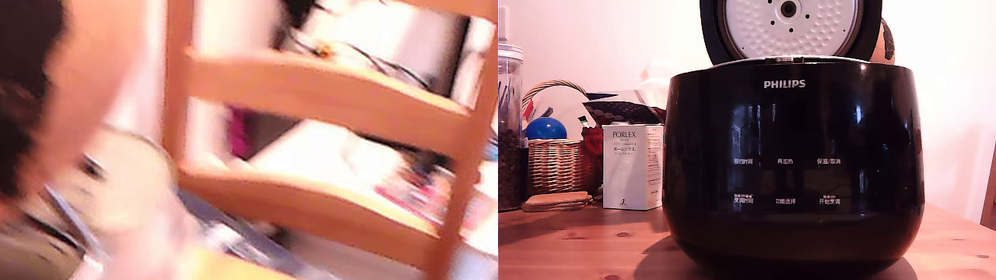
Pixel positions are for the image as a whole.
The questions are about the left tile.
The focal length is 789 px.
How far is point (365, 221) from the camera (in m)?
0.784
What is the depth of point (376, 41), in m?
1.363
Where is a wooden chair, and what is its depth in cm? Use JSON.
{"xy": [341, 93], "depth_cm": 74.0}
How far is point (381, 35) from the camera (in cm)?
137.3
